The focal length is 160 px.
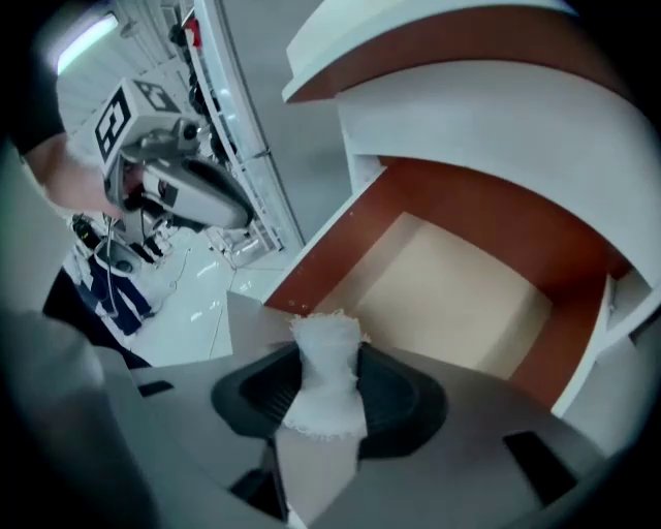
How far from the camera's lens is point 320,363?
9.0 cm

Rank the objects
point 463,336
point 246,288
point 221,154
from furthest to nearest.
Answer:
point 246,288
point 221,154
point 463,336

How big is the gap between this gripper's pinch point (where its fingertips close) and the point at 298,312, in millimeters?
168

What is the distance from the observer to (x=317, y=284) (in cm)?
24.7

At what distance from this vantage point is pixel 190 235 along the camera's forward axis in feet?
4.983

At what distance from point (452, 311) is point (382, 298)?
0.097 meters

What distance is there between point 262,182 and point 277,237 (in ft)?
2.088

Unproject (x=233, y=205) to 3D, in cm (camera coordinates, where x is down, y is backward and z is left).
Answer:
(-5.2, -11.6, 8.6)

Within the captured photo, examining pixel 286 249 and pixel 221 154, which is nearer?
pixel 221 154

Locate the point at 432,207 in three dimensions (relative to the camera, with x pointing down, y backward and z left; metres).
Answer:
(-0.085, -0.197, -0.144)

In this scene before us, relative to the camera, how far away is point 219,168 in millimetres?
128

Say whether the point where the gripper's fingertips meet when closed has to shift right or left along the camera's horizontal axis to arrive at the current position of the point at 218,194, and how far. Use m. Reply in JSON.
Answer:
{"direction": "left", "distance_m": 0.090}

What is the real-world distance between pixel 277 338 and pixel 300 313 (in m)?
0.080

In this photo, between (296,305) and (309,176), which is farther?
(309,176)

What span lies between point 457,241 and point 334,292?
0.699 ft

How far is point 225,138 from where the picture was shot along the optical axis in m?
0.620

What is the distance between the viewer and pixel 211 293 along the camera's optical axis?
3.422ft

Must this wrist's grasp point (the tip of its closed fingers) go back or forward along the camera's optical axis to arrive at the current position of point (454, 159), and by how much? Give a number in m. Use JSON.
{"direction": "back", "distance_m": 0.022}

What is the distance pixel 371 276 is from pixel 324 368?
17.5 cm

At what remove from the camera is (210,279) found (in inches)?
45.69

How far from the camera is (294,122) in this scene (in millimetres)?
404

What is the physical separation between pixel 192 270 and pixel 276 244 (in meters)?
1.113

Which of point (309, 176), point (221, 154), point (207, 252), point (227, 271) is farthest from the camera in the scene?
point (207, 252)

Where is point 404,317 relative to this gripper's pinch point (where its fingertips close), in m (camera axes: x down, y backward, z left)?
(0.018, -0.086, -0.102)

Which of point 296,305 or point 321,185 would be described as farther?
point 321,185

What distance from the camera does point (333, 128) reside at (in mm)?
477

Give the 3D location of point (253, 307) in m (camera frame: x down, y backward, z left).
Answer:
(0.059, -0.198, 0.111)
